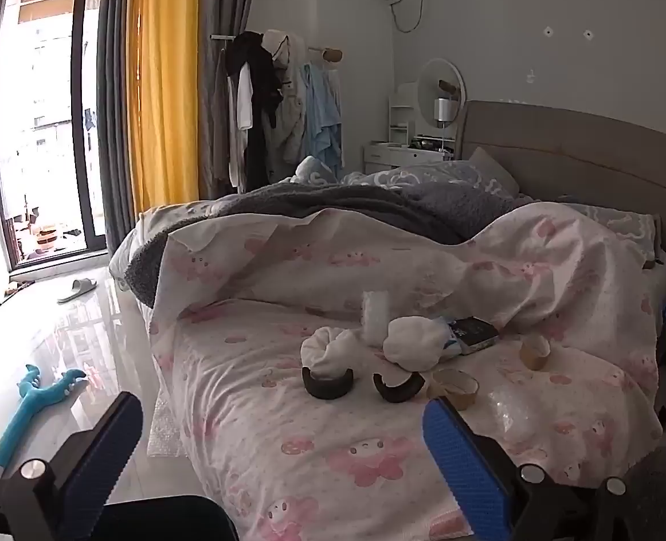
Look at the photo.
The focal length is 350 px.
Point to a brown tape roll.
453,385

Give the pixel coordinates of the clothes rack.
277,113

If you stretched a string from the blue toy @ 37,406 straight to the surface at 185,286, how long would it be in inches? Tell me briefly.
Somewhere around 32.0 inches.

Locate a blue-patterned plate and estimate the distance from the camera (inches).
I can't spot any blue-patterned plate.

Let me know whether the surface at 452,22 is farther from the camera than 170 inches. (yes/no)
no

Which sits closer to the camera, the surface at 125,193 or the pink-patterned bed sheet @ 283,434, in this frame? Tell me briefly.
Looks like the pink-patterned bed sheet @ 283,434.

